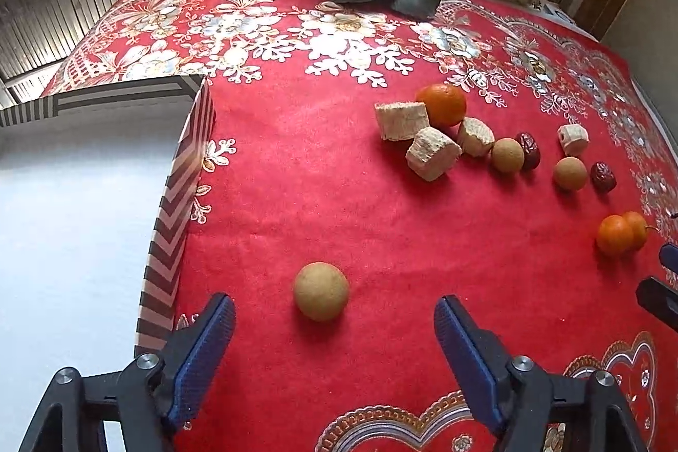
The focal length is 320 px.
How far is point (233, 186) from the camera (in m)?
0.166
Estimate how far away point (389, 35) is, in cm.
24.5
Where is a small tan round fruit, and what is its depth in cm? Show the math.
Pixel: (322, 287)
Opposite edges: (321, 262), (321, 321)
Apparent size = 321 - 262 = 59 px
True size: about 2.5 cm
Distance = focal length * true size / apparent size = 320 * 2.5 / 59 = 13.6 cm
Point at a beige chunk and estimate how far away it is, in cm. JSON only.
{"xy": [433, 153], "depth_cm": 15.9}
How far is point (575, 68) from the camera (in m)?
0.292
